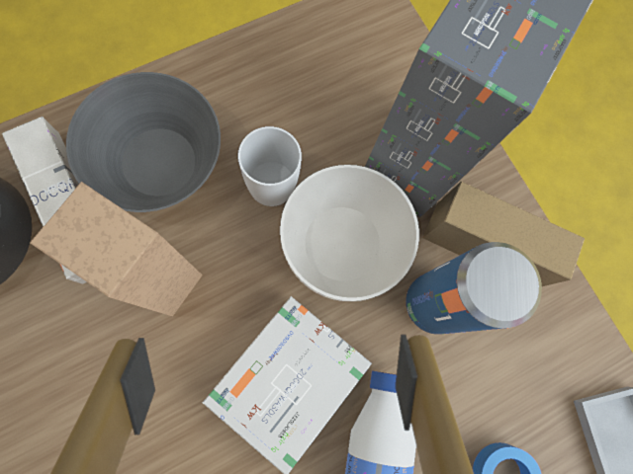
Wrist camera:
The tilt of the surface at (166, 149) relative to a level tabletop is 0°.
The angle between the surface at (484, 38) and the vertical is 90°.
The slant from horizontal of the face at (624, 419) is 0°.
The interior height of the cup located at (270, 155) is 0.062 m.
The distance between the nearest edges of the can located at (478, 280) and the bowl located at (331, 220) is 0.014 m.
